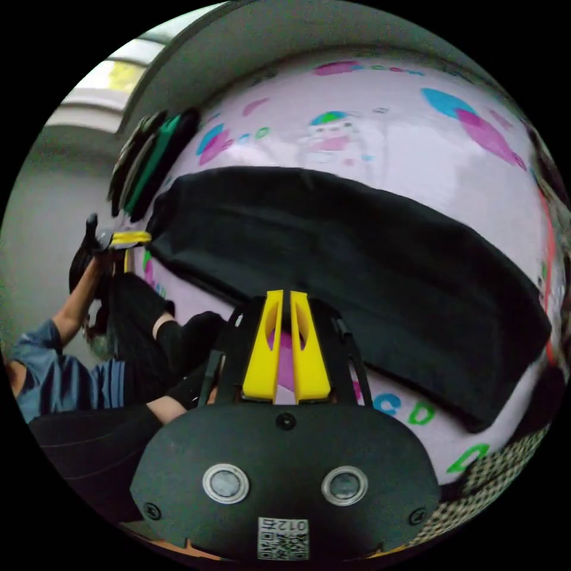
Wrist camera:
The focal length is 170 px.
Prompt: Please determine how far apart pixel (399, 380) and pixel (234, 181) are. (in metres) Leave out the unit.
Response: 0.428

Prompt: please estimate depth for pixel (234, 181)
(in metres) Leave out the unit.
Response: 0.276

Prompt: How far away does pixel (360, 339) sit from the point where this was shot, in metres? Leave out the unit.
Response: 0.195

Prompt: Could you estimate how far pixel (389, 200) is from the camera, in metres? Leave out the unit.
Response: 0.166

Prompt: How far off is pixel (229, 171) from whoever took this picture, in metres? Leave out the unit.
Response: 0.276

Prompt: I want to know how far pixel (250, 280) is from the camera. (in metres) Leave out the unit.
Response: 0.264

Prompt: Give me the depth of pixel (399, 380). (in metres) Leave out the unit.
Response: 0.170

